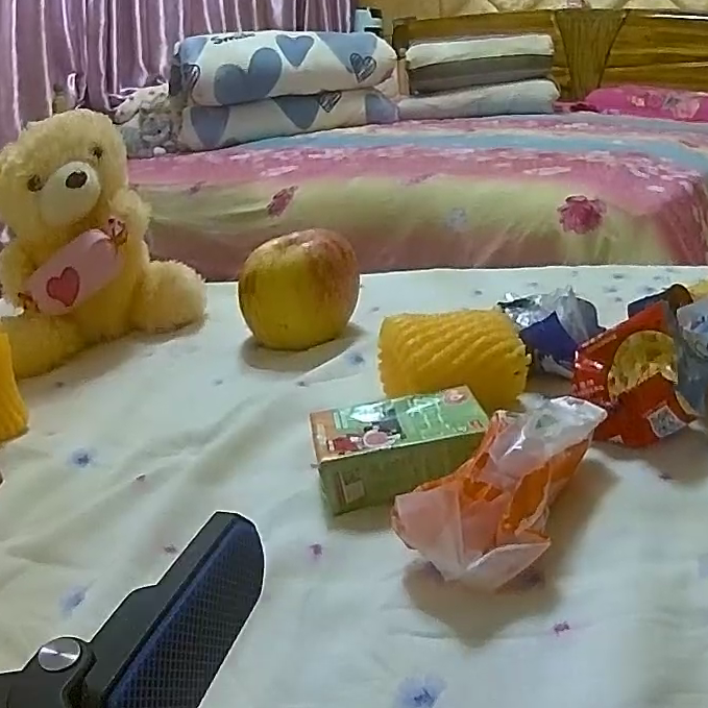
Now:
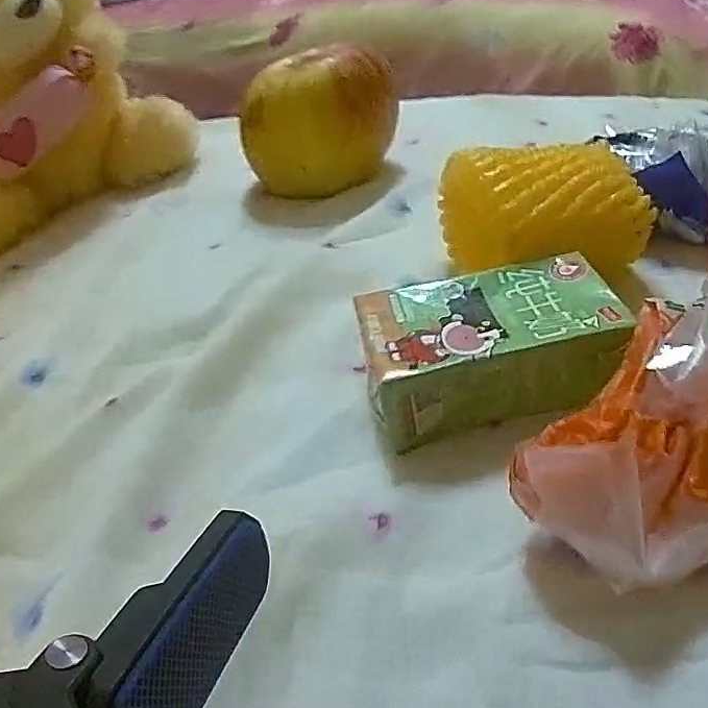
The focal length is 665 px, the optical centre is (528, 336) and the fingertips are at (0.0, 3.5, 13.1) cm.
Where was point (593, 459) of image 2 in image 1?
[432, 499]
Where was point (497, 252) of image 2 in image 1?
[408, 386]
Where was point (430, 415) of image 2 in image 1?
[354, 489]
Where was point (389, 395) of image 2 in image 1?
[325, 473]
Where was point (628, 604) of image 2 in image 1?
[466, 601]
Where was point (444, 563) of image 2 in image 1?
[355, 576]
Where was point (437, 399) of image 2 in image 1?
[358, 478]
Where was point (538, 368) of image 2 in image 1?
[427, 459]
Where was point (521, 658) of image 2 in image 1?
[393, 629]
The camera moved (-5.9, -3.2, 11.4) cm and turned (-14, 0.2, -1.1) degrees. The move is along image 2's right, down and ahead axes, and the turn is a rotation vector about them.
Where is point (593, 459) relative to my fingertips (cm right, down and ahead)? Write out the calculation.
Match in image 1: (432, 499)
Lens distortion: small
Without the rotation = (432, 499) rotated by (14, -0.2, 1.1) degrees = (431, 332)
Parallax in x = 431 - 593 = -162 px
Pixels from centre = 431 - 528 = -97 px
Depth = (focal length * move right - pixels from centre * move ahead) / parallax = (665 * (-5.9) - (-97) * 11.4) / (-162) = (-3923.5 - (-1105.8)) / (-162) = -2817.7 / (-162) = 17.4 cm
Right of the camera = (x - centre x) * depth / focal length = (593 - 528) * 17.4 / 665 = 1.7 cm
Down from the camera = (y - centre y) * depth / focal length = (459 - 336) * 17.4 / 665 = 3.2 cm
Offset = (right, down, depth) - fingertips = (1.7, 3.2, 17.4) - (0.0, 3.5, 13.1) = (1.7, -0.3, 4.3) cm
Between the fingers? no
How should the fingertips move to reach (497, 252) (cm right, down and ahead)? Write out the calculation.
Match in image 1: (408, 386)
Lens distortion: small
Without the rotation = (408, 386) rotated by (14, -0.2, 1.1) degrees = (405, 220)
Parallax in x = 405 - 497 = -92 px
Pixels from centre = 405 - 528 = -123 px
Depth = (focal length * move right - pixels from centre * move ahead) / parallax = (665 * (-5.9) - (-123) * 11.4) / (-92) = (-3923.5 - (-1402.2)) / (-92) = -2521.3 / (-92) = 27.4 cm
Right of the camera = (x - centre x) * depth / focal length = (497 - 528) * 27.4 / 665 = -1.3 cm
Down from the camera = (y - centre y) * depth / focal length = (252 - 336) * 27.4 / 665 = -3.5 cm
Offset = (right, down, depth) - fingertips = (-1.3, -3.5, 27.4) - (0.0, 3.5, 13.1) = (-1.3, -7.0, 14.3) cm
Between the fingers? no
